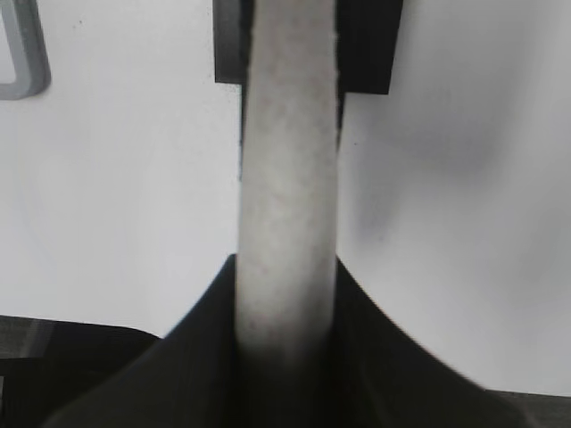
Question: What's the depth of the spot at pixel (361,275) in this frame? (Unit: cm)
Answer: The spot at pixel (361,275) sits about 24.8cm away.

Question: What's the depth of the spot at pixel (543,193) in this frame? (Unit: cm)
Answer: The spot at pixel (543,193) sits about 21.8cm away.

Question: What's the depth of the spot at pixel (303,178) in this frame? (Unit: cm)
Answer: The spot at pixel (303,178) sits about 7.3cm away.

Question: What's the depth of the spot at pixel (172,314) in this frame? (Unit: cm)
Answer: The spot at pixel (172,314) sits about 27.0cm away.

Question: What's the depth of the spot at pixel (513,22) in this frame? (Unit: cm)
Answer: The spot at pixel (513,22) sits about 18.2cm away.

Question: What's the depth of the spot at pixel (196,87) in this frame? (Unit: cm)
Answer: The spot at pixel (196,87) sits about 20.3cm away.

